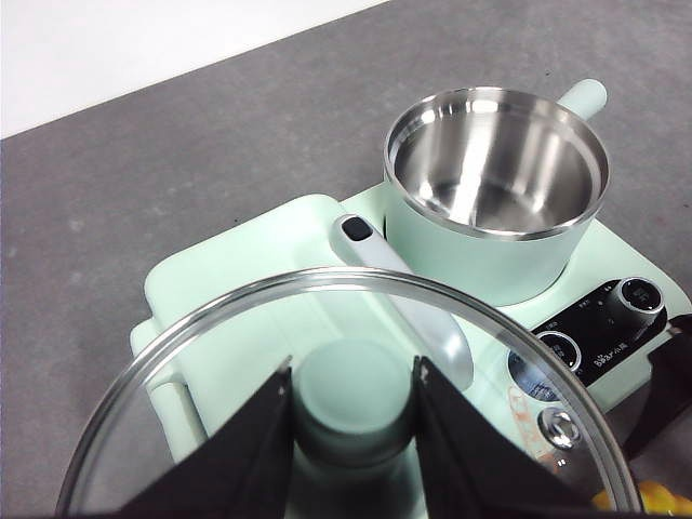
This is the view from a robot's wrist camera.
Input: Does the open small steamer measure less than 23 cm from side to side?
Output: Yes
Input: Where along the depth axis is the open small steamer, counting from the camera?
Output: Around 42.5 cm.
